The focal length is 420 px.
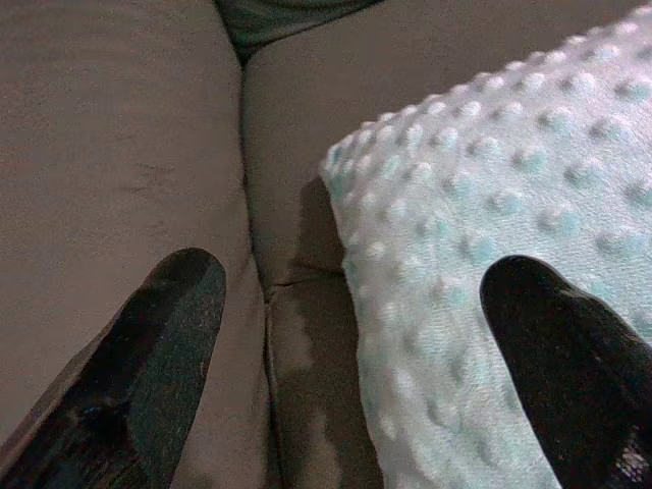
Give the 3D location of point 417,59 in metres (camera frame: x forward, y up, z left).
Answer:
(0.338, 0.152, -0.070)

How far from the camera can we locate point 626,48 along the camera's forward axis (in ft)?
0.585

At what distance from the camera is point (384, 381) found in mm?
174

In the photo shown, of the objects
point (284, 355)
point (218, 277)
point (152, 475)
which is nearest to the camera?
point (152, 475)

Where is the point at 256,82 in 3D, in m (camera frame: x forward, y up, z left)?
(0.397, 0.156, 0.072)

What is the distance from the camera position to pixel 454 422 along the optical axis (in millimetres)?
151

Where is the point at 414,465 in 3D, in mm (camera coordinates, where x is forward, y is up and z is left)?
(160, -85, -32)

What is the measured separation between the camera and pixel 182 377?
0.077 metres

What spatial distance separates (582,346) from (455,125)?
5.88 inches

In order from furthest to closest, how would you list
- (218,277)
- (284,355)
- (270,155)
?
(270,155)
(284,355)
(218,277)

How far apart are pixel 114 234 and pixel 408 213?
0.157 metres

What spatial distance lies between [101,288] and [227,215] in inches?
3.79

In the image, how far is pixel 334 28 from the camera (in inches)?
15.48

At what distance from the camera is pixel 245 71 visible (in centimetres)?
40.8

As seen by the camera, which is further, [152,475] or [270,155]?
[270,155]

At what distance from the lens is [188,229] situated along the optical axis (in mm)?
250

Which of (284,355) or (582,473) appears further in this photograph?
(284,355)

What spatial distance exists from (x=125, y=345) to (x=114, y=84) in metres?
0.262

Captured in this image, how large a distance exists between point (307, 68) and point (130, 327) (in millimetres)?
361

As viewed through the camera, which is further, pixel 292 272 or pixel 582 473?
pixel 292 272

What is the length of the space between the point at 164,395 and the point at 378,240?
0.137 meters

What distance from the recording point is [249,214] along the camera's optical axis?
0.310 meters

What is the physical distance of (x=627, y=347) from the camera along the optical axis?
2.53 inches
